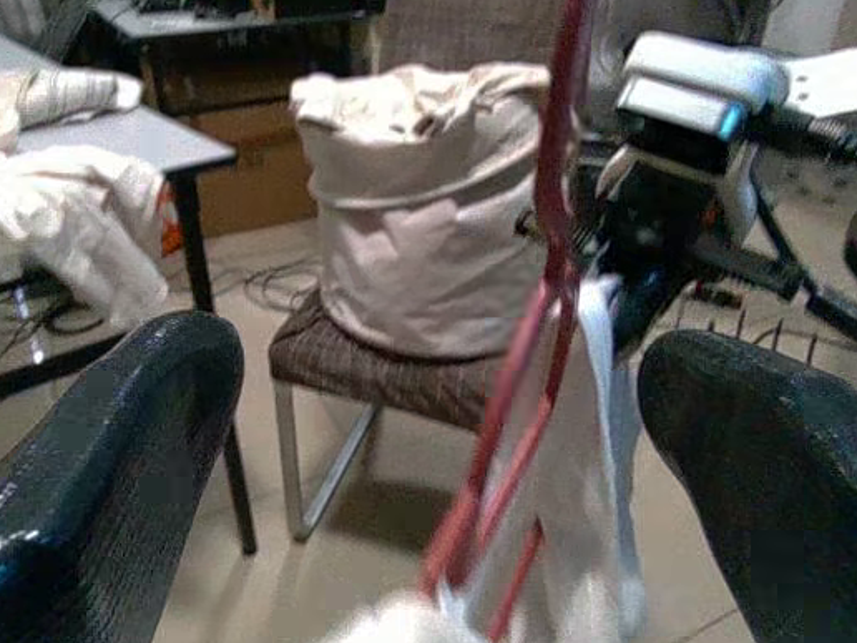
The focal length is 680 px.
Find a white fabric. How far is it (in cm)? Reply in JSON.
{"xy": [421, 153], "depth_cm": 84.4}
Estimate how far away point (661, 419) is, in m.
0.098
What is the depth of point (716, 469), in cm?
8.5
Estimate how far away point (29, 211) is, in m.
0.682
